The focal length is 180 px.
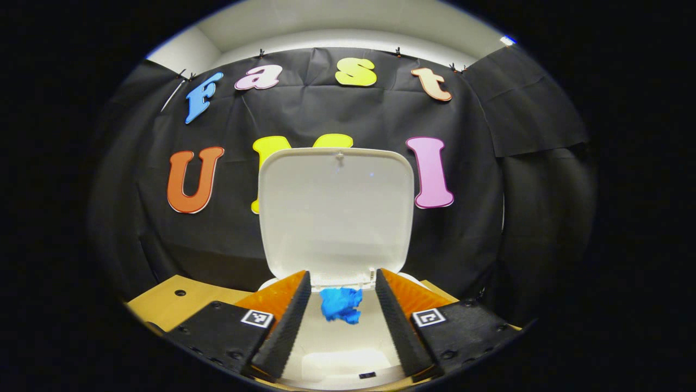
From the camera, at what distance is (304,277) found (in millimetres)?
133

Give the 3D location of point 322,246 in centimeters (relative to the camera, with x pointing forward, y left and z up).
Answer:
(18.5, 2.6, -5.7)

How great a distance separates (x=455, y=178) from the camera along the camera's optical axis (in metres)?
0.552

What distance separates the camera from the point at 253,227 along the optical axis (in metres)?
0.473

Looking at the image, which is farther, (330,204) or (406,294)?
(330,204)

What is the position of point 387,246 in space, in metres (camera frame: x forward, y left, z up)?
(0.191, -0.048, -0.061)

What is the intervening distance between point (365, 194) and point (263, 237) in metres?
0.128

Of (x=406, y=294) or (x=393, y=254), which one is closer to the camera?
(x=406, y=294)

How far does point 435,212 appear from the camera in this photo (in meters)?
0.546

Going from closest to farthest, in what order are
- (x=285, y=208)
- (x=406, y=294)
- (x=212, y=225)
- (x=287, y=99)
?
(x=406, y=294), (x=285, y=208), (x=212, y=225), (x=287, y=99)

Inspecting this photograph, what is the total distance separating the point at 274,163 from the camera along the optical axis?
175mm

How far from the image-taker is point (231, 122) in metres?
0.480

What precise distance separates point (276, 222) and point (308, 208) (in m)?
0.040

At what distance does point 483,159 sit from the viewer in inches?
21.96

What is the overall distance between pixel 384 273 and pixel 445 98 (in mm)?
833

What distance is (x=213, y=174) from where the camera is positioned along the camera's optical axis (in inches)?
17.93

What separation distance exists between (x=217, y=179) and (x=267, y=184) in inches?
17.55
